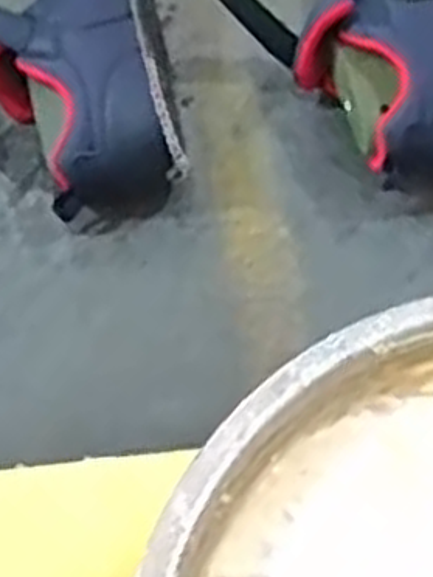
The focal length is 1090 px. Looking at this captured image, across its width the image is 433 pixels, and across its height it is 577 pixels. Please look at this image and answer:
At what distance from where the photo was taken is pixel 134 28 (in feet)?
2.144

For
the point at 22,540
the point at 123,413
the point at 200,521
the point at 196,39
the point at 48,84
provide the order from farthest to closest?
the point at 196,39
the point at 48,84
the point at 123,413
the point at 22,540
the point at 200,521

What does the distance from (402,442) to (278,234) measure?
0.211m

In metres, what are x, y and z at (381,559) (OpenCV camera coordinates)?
(0.070, 0.115, 0.453)

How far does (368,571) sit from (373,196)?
0.277 metres

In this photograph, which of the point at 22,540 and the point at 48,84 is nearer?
the point at 22,540

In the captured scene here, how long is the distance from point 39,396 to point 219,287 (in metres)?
0.119

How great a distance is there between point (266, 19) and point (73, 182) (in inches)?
6.73

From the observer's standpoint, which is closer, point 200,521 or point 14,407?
point 200,521

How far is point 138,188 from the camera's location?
2.074 feet

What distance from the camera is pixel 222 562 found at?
0.420 meters

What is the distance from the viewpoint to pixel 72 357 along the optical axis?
1.986ft

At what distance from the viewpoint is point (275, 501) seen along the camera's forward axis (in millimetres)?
439

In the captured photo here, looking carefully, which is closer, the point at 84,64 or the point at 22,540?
the point at 22,540

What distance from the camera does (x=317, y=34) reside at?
65.9cm

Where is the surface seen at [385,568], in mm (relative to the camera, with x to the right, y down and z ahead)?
(72, 119, 452)

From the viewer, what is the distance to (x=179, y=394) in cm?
59.0

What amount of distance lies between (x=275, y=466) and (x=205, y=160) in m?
0.291

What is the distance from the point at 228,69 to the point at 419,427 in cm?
34.2

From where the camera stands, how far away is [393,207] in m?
0.658

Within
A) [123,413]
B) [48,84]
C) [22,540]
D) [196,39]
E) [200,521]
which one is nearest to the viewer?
[200,521]

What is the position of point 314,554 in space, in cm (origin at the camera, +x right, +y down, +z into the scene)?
(4.0, 11.0, 44.1)

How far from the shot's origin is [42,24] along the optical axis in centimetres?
66.8
